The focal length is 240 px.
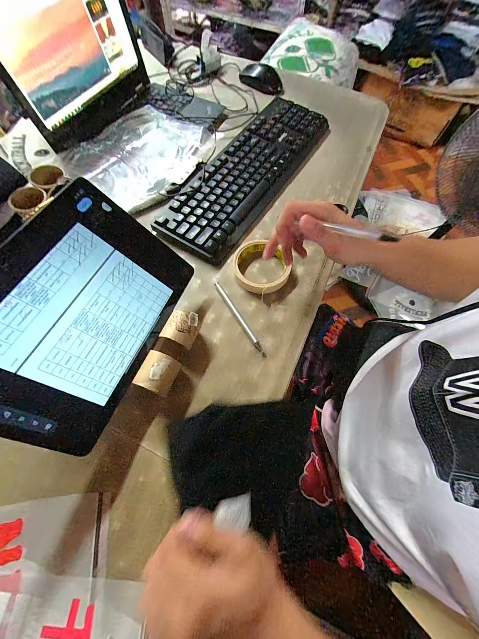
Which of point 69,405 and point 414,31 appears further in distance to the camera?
point 414,31

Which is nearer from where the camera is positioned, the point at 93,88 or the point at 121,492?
the point at 121,492

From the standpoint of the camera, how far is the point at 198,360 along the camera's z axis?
0.319 m

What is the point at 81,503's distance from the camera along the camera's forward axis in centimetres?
25.7

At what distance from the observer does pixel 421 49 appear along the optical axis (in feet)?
5.347

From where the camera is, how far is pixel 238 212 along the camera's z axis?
411 millimetres

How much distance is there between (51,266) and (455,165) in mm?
2425

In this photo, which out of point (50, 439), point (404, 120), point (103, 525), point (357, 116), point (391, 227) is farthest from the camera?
point (404, 120)

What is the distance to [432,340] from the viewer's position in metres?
0.274

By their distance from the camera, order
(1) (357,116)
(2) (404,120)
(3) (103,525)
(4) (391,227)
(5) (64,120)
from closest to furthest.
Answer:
(3) (103,525) < (5) (64,120) < (1) (357,116) < (4) (391,227) < (2) (404,120)

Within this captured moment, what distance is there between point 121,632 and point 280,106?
848mm

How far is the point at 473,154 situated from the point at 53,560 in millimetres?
2553

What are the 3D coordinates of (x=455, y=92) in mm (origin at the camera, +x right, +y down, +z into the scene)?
(1444, -1518, 1587)

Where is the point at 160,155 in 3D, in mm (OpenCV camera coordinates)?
(-154, -321, 464)

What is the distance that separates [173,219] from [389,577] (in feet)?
2.230

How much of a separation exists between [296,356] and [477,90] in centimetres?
247.6

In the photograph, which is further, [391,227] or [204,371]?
[391,227]

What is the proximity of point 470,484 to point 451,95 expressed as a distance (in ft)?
8.194

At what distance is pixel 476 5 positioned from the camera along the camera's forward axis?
1.509 meters

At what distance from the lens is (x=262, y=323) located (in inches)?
13.55

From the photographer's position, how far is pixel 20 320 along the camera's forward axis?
0.218 meters

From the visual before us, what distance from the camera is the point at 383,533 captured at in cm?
32.3

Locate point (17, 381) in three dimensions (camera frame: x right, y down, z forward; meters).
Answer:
(-0.200, 0.056, 0.213)
